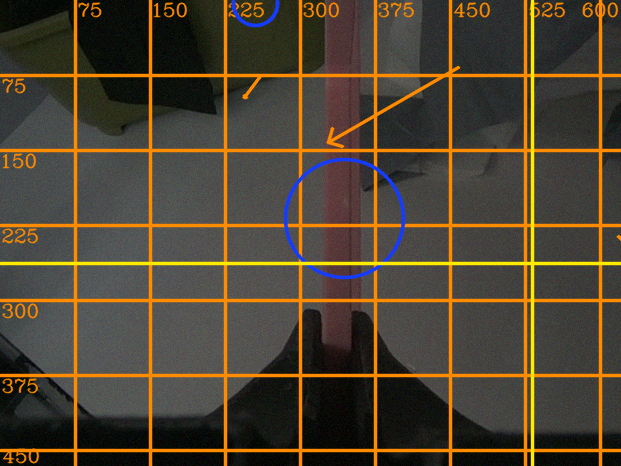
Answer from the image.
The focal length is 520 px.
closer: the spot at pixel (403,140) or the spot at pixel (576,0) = spot at pixel (576,0)
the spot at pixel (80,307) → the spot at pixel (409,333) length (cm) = 34.1
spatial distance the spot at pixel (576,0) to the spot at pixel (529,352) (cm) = 23.7
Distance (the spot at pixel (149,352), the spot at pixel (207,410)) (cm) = 8.9
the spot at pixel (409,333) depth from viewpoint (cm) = 40.8
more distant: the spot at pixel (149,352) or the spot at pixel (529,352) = spot at pixel (149,352)
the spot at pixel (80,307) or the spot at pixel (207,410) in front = spot at pixel (207,410)
